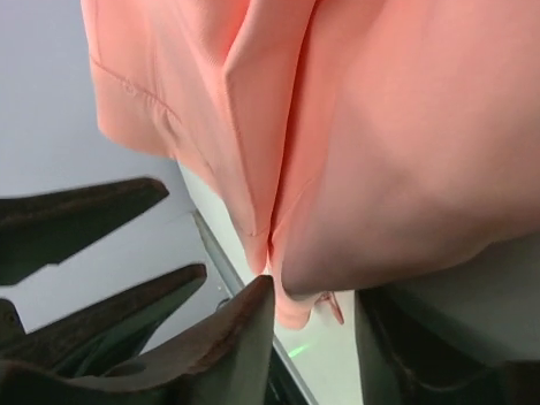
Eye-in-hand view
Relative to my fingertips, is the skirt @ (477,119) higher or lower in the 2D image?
higher
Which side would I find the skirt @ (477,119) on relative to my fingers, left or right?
right
